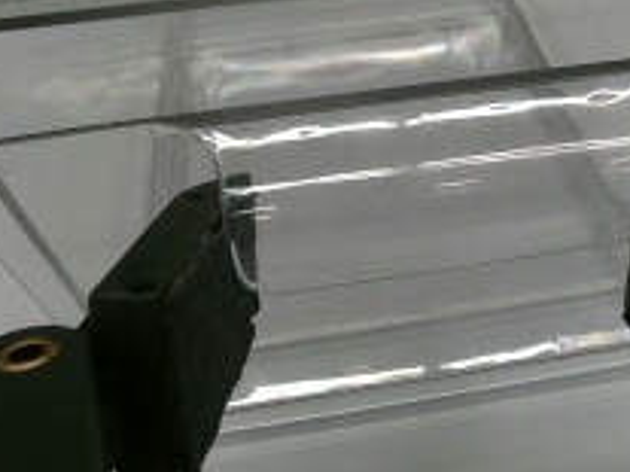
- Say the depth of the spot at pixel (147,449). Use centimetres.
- 7.8 centimetres.
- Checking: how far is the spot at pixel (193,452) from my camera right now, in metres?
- 0.078 metres.
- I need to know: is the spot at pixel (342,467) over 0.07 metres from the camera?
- Yes.
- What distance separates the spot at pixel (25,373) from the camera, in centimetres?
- 6.8 centimetres.
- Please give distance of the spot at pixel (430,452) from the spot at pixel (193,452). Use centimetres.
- 10.3 centimetres.
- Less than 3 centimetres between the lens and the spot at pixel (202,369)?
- No.
